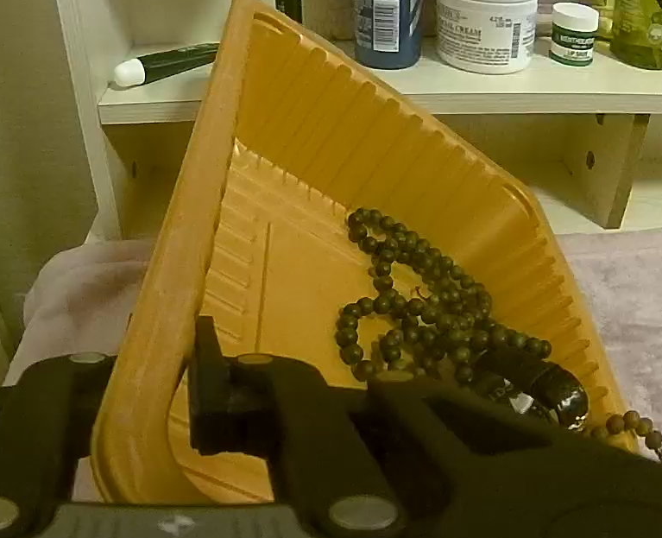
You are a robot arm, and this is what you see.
Input: How far away from the viewer does the spot at pixel (200,250) sit?
Output: 14.7 centimetres
Input: I'd like the distance from the camera to the spot at pixel (454,79).
Output: 35.7 centimetres
Input: What is the true 3D distance from the spot at pixel (633,69) to the spot at pixel (131,14)?
Output: 33.4 centimetres
Input: dist the spot at pixel (576,40) to the spot at pixel (454,79)?
Output: 8.9 centimetres
